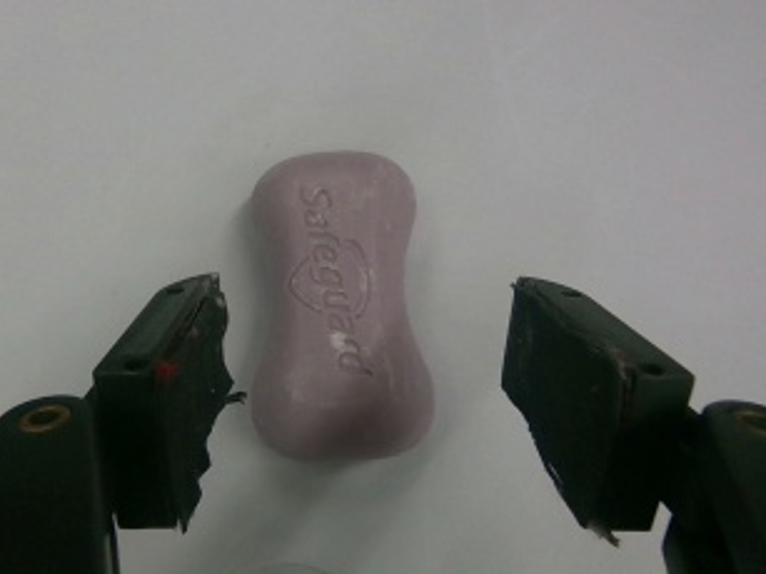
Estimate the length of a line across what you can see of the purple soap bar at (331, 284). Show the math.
Actual span ≈ 8.8 cm
Edges: (320, 156), (346, 457)
Span in the image = √((346 - 320)² + (457 - 156)²) = 302 px
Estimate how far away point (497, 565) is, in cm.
15.3
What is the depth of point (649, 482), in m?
0.07
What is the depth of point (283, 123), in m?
0.20
